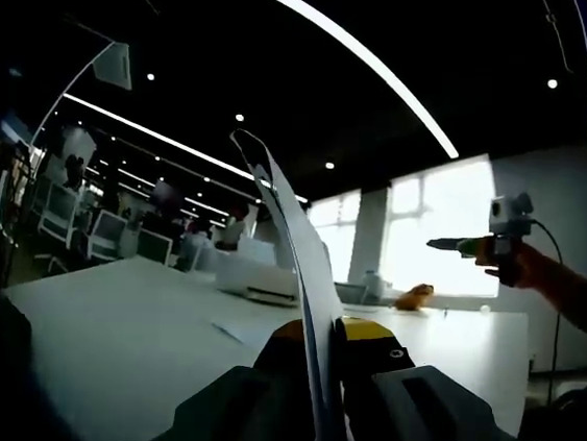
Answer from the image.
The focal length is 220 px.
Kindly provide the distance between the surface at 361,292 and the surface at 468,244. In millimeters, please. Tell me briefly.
Straight-line distance, the surface at 361,292 to the surface at 468,244: 1711mm.
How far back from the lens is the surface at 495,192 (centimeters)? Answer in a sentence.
The distance between the lens and the surface at 495,192 is 170.1cm.
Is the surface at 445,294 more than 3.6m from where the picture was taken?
no
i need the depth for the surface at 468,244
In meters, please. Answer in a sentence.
In camera coordinates, the surface at 468,244 has a depth of 0.205m.
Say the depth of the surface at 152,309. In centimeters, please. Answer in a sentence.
The surface at 152,309 appears at a camera distance of 29.8cm.
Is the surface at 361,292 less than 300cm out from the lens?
yes
